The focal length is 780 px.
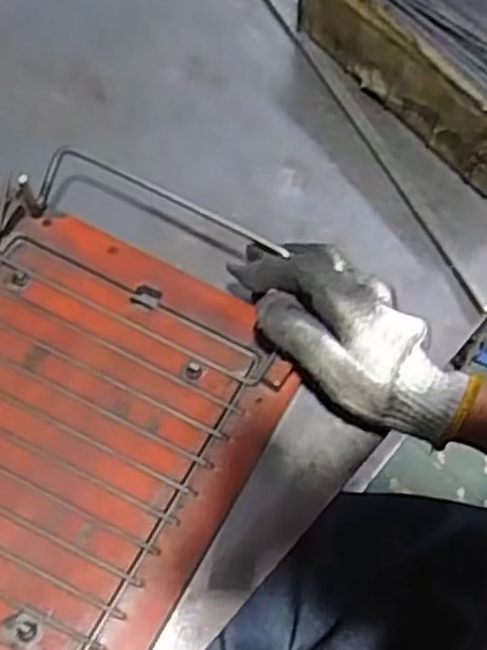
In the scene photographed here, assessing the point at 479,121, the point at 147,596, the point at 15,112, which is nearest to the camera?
the point at 147,596

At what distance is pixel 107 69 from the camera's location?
63.5 cm

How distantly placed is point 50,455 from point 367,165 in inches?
12.21

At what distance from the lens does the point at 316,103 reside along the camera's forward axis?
62.7 centimetres

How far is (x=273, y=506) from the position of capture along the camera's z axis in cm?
47.5

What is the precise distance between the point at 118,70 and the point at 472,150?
275mm

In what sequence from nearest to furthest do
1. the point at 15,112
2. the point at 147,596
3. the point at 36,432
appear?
the point at 147,596
the point at 36,432
the point at 15,112

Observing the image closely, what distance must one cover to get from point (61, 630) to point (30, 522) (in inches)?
2.59

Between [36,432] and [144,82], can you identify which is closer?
[36,432]

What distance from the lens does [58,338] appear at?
51.2 cm

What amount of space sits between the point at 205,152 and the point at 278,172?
0.183 feet

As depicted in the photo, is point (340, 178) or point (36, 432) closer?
point (36, 432)

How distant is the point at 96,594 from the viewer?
43.6 centimetres

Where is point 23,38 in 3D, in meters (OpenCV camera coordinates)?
(-0.168, -0.218, 0.656)

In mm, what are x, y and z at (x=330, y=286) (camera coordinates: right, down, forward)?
(53, -22, 467)

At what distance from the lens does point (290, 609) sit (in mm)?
600

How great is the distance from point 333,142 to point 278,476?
0.874ft

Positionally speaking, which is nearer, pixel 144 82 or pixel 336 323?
pixel 336 323

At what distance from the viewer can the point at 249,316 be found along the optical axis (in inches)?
20.48

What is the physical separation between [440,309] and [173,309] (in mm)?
187

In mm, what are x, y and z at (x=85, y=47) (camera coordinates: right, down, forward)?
(-119, -209, 645)

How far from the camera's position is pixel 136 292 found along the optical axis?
533 millimetres

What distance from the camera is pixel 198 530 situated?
17.98 inches
